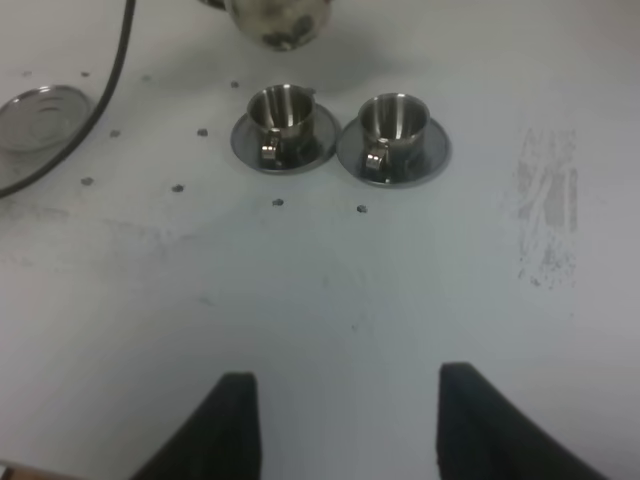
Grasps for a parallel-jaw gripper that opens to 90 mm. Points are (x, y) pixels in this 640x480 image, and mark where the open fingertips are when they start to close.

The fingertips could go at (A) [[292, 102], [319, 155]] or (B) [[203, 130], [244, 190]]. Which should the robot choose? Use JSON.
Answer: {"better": "A", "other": "misses"}

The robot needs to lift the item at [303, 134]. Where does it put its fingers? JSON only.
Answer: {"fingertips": [[232, 143], [330, 128]]}

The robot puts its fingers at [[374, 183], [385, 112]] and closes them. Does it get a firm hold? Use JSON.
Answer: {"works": true}

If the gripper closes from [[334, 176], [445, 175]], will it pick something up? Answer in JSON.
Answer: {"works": false, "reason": "slips"}

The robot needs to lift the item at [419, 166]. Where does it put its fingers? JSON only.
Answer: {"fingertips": [[336, 145], [443, 145]]}

